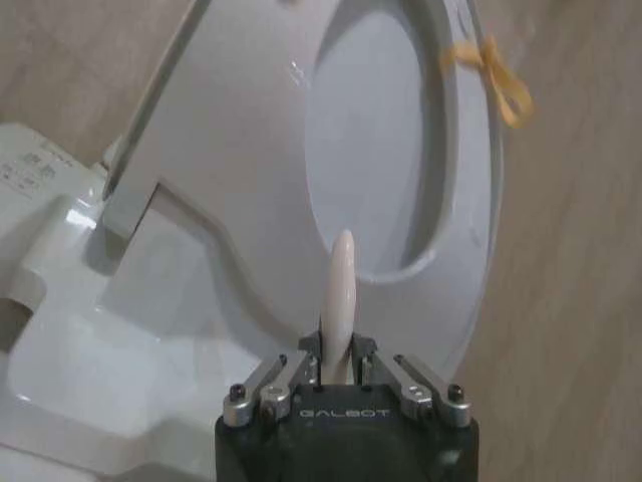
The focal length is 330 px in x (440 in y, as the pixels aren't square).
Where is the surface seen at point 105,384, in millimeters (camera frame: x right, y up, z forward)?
(-150, -72, 224)

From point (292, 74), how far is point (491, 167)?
0.306 meters

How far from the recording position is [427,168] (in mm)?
413

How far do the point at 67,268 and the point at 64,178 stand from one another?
3.04 inches

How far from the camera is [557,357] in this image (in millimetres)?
574

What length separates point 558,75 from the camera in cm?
81.6

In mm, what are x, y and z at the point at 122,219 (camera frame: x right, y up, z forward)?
(-153, 15, 248)

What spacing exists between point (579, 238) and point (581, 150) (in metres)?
0.171

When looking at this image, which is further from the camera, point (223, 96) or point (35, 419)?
point (223, 96)

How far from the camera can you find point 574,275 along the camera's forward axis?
606mm

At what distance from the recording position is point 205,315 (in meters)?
0.291

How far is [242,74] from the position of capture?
0.841 ft

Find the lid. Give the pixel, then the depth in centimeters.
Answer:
(241, 131), 26.1 centimeters

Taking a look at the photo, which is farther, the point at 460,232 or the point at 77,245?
the point at 460,232

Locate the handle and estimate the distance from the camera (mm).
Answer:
(342, 281), 193 mm

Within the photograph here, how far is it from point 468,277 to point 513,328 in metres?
0.348

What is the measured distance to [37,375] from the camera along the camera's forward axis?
0.671 ft

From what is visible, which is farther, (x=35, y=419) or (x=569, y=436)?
(x=569, y=436)

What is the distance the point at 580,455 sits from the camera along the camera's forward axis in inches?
19.67
